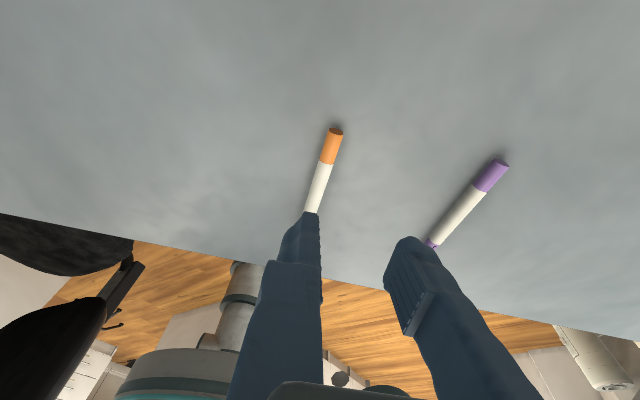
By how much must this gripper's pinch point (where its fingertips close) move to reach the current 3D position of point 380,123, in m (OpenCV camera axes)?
(0.057, -0.090, 0.068)

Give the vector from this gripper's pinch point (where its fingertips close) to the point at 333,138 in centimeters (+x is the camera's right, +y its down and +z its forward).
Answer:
(1.5, -7.6, 6.4)

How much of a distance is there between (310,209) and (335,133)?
90 mm

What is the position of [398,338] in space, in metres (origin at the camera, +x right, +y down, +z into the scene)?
(0.714, 1.259, 2.227)

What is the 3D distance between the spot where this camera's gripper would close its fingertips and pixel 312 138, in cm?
11.4

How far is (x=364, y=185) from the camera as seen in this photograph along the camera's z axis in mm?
260

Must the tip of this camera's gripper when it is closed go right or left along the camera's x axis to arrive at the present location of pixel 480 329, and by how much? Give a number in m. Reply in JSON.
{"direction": "right", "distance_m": 0.062}

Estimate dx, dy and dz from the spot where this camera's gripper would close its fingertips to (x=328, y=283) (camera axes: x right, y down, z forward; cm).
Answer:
(6.4, 56.5, 157.4)

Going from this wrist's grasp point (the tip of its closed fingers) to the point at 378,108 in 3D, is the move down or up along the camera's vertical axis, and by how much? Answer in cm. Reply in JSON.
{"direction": "up", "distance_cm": 10.1}

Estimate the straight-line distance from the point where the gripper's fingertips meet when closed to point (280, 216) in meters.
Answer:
0.15

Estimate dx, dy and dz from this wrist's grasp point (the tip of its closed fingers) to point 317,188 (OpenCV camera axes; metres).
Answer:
(0.001, -0.034, 0.099)

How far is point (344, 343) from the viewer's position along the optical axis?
2363 millimetres

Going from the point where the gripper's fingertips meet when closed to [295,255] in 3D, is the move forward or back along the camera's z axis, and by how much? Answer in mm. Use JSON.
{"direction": "back", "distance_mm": 45}

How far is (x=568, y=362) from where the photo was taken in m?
2.05

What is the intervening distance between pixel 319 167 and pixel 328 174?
0.038 ft

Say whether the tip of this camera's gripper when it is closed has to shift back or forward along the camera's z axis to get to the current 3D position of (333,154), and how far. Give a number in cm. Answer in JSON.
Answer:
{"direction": "forward", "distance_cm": 7.4}

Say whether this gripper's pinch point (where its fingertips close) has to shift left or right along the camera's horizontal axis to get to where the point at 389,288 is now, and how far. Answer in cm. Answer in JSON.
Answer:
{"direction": "right", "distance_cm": 4.3}

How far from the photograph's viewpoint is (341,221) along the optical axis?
0.29m

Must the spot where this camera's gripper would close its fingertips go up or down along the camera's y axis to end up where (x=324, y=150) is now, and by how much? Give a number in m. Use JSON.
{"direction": "up", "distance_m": 0.068}
